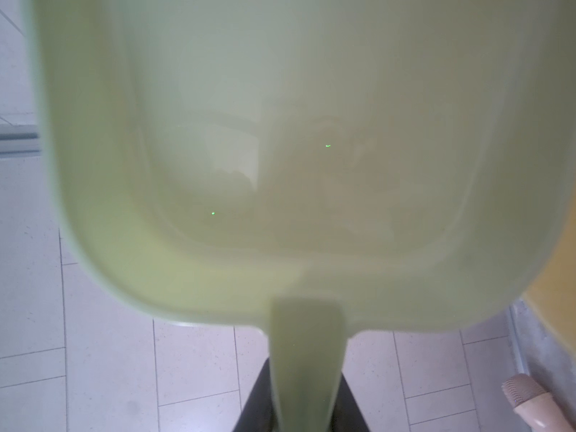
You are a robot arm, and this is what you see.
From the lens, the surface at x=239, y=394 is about 355 mm away.
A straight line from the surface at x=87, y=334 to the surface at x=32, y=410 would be 109 mm long.
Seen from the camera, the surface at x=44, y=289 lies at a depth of 361 mm.
